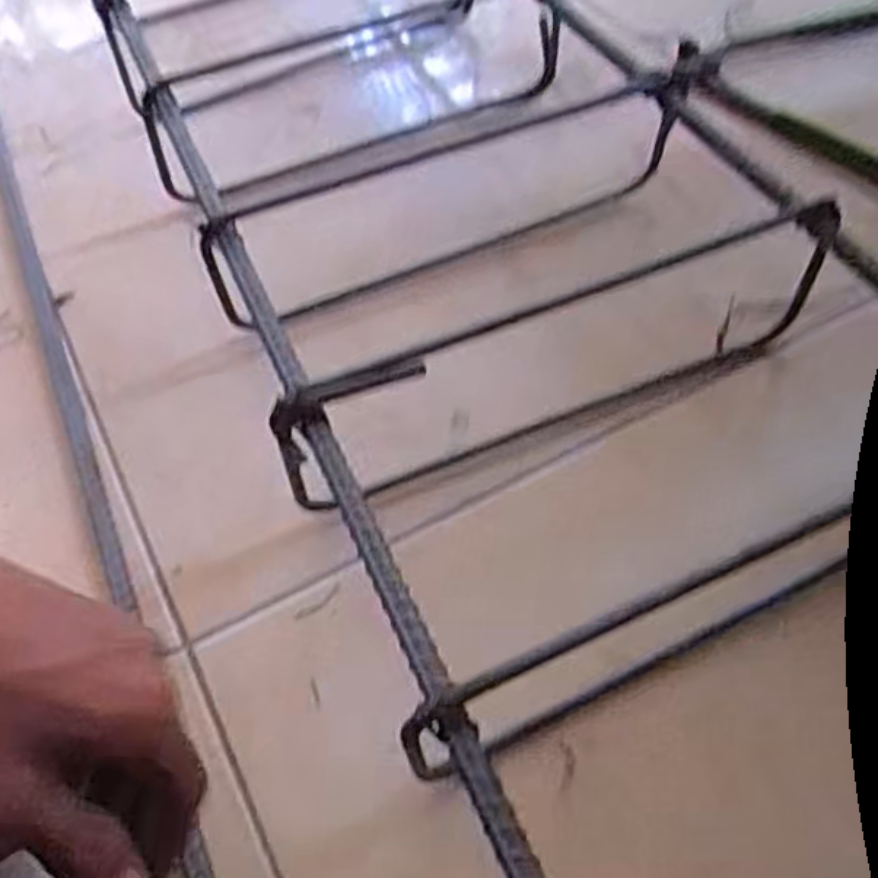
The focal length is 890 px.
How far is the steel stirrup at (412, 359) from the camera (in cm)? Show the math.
Endpoints: (283, 460), (821, 265)
Actual size ≈ 28.5 cm
Size in the image = sqrt((821 - 283)^2 + (460 - 265)^2) = 572 px
Depth = focal length * actual size / size in the image = 890 * 28.5 / 572 = 44.3 cm
